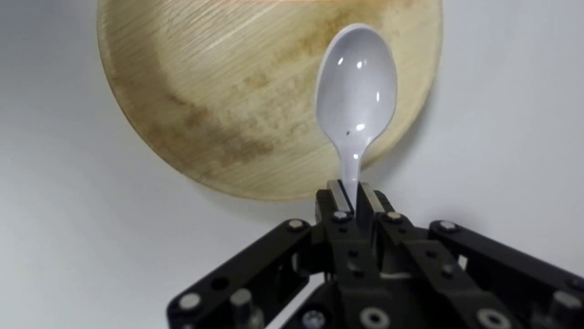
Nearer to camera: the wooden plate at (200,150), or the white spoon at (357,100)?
The white spoon.
